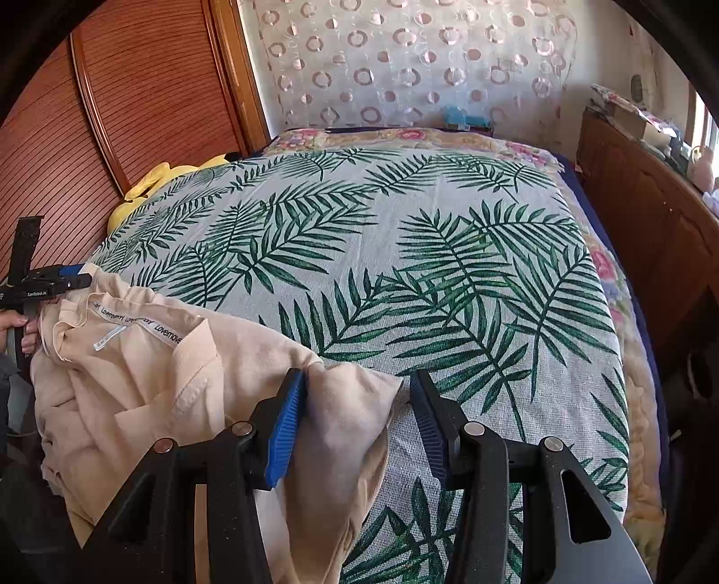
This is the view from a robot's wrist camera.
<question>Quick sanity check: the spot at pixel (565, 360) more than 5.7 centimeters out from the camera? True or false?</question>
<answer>True</answer>
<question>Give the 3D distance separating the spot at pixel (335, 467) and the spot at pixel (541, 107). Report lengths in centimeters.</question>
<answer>Approximately 214.1 centimeters.</answer>
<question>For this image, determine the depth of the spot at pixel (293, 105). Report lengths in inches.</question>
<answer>68.1 inches, roughly.</answer>
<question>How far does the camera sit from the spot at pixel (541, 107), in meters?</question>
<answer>About 1.167 meters from the camera.</answer>
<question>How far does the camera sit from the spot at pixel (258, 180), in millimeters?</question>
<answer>Somewhere near 322 millimeters.</answer>
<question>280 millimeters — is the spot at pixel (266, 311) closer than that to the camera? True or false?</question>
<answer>True</answer>
